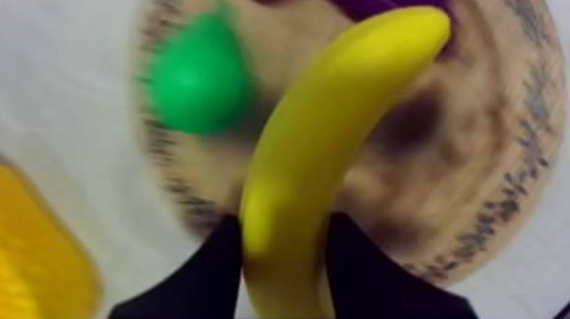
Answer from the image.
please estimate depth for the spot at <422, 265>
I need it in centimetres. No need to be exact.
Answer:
approx. 26 cm
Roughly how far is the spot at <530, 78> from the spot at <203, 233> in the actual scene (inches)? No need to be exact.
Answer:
approx. 11 in
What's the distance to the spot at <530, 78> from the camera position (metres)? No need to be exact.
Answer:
approx. 0.23 m
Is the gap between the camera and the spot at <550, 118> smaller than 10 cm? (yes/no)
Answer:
no
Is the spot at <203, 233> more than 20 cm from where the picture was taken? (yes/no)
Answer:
yes
